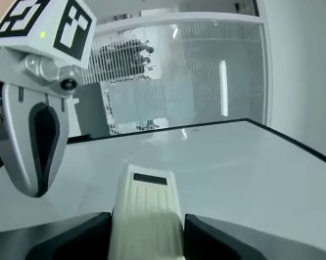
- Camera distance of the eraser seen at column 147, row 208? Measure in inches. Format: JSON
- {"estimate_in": 3.7}
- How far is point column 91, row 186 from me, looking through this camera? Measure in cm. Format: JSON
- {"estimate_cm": 22.9}
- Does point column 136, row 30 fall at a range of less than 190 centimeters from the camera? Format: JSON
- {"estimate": true}
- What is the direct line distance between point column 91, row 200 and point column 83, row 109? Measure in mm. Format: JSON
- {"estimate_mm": 1106}
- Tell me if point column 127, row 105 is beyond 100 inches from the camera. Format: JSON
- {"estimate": false}
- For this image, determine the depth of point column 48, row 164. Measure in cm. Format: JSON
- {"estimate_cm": 12.8}
